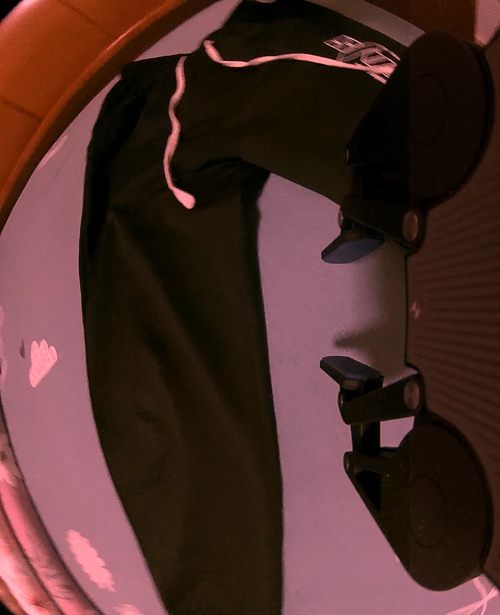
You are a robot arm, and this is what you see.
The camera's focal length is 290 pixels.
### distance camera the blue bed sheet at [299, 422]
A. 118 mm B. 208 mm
B

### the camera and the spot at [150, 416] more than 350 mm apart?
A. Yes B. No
B

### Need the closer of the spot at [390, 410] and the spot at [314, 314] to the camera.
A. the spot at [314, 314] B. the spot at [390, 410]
B

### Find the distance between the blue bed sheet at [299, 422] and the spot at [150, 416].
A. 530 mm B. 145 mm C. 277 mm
B

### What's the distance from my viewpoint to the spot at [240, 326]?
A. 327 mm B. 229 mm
B

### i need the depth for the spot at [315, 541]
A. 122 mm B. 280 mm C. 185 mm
C

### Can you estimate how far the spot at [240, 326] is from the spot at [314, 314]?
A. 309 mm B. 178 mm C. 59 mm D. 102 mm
C

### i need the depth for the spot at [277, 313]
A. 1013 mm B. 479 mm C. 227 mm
C

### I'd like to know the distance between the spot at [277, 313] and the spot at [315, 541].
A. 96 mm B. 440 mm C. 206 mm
C

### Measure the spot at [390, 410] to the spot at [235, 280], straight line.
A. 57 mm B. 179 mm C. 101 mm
B

